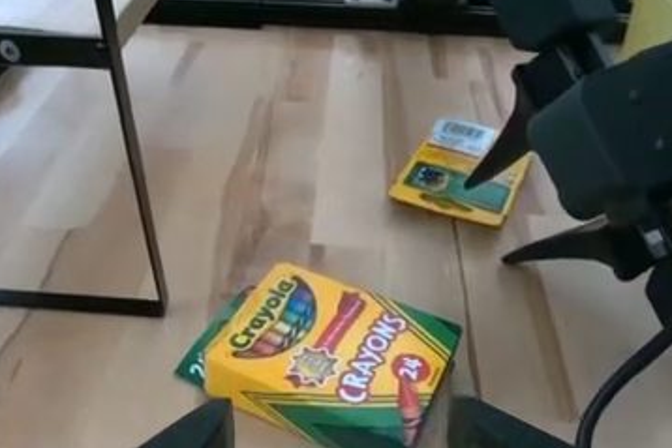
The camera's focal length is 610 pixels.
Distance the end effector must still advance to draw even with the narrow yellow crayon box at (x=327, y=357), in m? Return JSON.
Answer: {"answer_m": 0.146}
